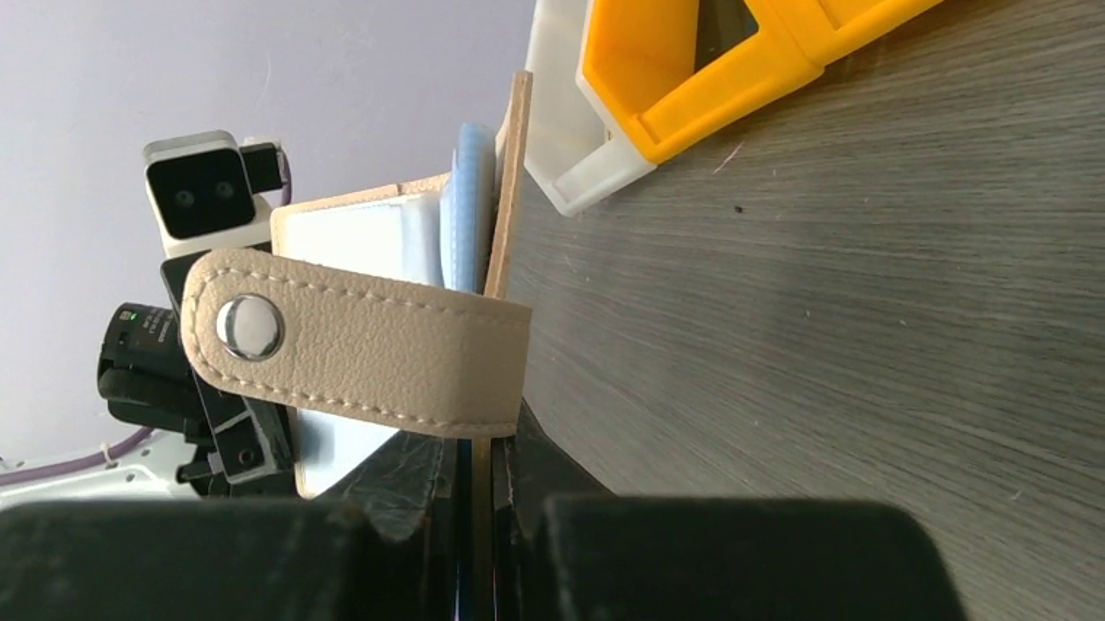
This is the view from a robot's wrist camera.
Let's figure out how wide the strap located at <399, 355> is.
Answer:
2.0 centimetres
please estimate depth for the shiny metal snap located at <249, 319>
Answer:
8.5 centimetres
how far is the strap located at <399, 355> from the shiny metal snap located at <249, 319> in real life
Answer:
2.1 centimetres
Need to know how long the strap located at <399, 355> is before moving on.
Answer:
4.9 centimetres
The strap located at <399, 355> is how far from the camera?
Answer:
8.8 centimetres
